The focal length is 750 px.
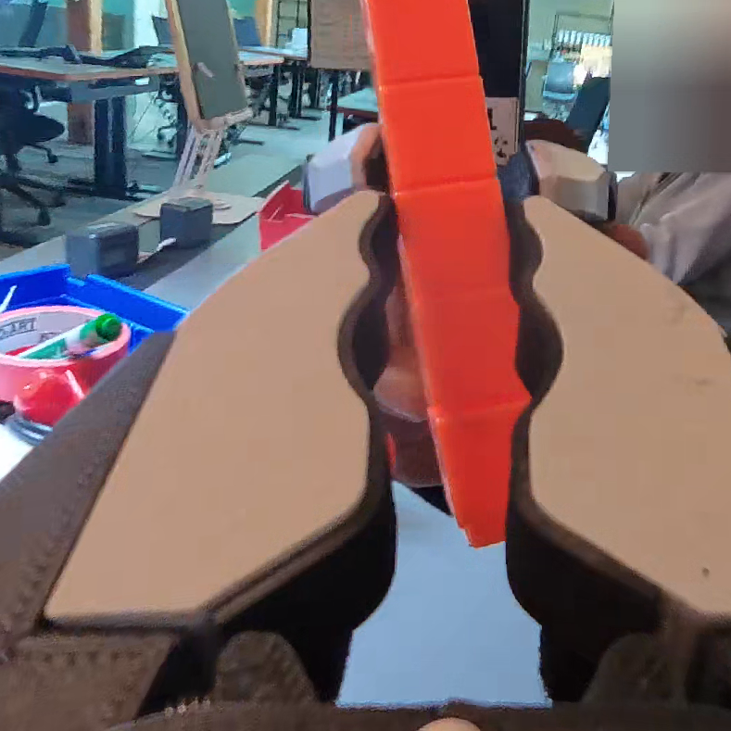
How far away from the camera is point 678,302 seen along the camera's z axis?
95 mm

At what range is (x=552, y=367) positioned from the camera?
3.66 inches

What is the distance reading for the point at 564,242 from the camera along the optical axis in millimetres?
107

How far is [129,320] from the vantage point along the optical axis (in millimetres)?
611

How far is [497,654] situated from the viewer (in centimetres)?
42.6
